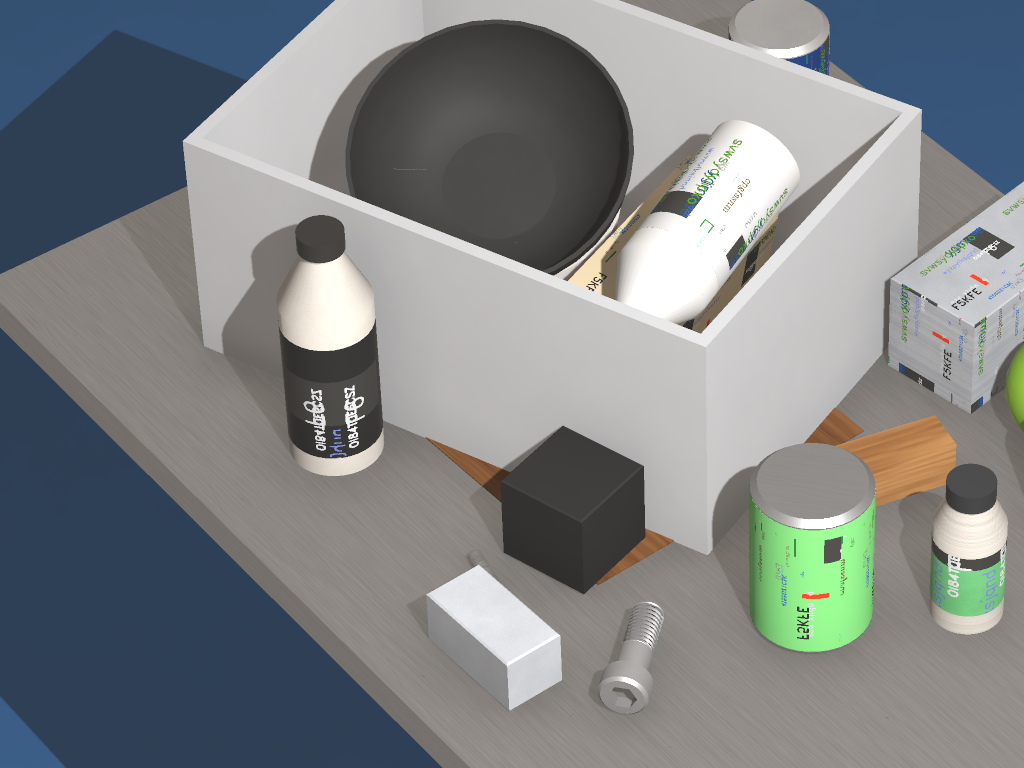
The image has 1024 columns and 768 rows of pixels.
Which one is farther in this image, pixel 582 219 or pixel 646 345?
pixel 582 219

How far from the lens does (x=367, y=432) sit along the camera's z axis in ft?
9.531

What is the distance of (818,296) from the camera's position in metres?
2.861

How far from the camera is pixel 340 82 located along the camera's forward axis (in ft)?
9.938

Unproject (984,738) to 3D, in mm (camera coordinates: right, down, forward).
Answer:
(277, 208, 2730)

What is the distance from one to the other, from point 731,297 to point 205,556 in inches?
35.52

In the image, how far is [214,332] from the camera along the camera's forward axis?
2.999 meters

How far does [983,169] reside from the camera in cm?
410.9

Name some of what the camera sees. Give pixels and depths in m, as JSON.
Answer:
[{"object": "cube", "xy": [573, 509], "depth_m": 2.796}]

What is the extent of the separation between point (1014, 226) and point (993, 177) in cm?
114.8

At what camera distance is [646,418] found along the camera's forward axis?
2809 mm

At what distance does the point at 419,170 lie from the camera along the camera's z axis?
2.987 m

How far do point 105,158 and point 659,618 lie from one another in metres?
1.488

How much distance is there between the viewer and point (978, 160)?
411.9cm

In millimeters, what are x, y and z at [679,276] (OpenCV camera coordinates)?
(102, -66, 2849)

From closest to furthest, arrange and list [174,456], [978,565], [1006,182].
[978,565] → [174,456] → [1006,182]

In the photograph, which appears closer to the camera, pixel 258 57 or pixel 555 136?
pixel 555 136

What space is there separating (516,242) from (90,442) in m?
0.994
